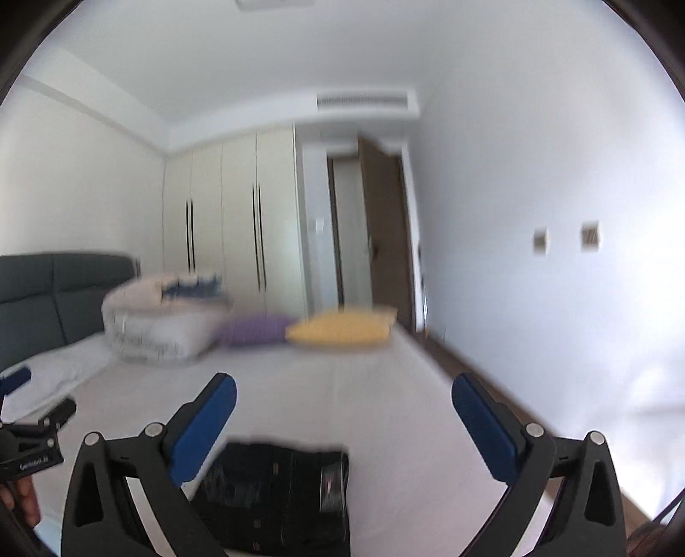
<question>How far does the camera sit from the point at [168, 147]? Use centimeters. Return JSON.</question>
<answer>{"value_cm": 225.2}</answer>
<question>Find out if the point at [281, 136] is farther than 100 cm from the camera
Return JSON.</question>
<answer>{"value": true}</answer>
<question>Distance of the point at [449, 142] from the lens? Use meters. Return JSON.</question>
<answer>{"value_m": 1.932}</answer>
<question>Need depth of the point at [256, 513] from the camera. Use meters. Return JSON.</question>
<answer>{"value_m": 0.256}</answer>
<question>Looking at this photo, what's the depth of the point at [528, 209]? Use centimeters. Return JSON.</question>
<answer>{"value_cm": 115.4}</answer>
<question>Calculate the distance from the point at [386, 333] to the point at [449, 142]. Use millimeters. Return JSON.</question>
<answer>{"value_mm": 1964}</answer>
